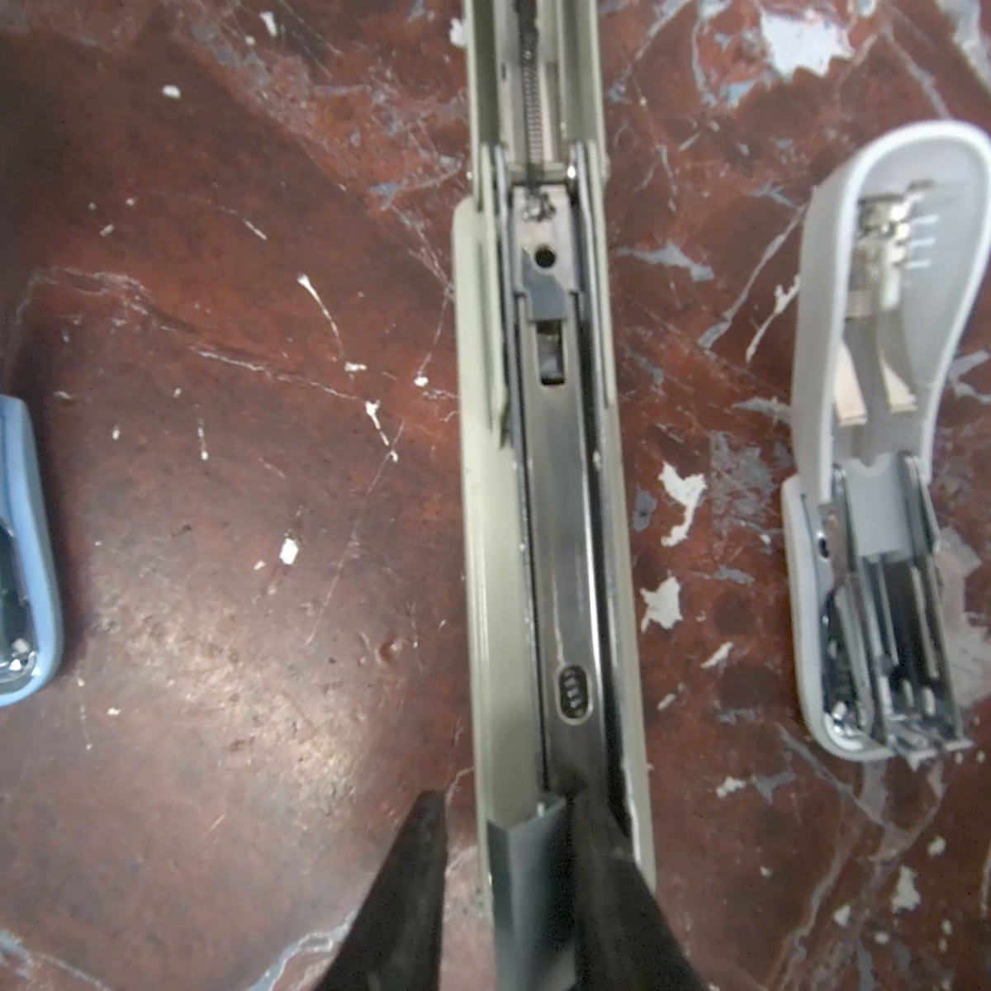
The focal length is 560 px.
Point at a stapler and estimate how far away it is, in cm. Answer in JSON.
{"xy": [898, 229], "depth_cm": 9.3}
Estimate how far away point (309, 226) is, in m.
0.123
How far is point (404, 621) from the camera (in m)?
0.122
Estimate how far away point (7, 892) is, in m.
0.118
